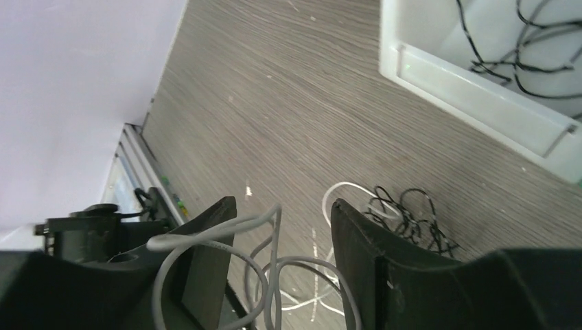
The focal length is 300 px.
<question>is the camera less than 1000 millimetres away from point (77, 141)</question>
<answer>Yep.</answer>
<question>Tell me the distance from the viewpoint to point (223, 254). No need to be exact. Write numbers in words.</question>
<answer>One hundred twenty-two millimetres.</answer>
<question>If you stretched a string from point (136, 64) straight to point (462, 190), how long would it be? No need to be exact. Write numbers in words.</question>
<answer>Six hundred millimetres.</answer>
<question>I want the one farther from the camera, point (462, 190) or point (136, 64).</question>
<answer>Point (136, 64).</answer>
<question>Estimate depth: point (506, 181). No need to be exact. Write numbers in words.</question>
<answer>One hundred seventy-two millimetres.</answer>
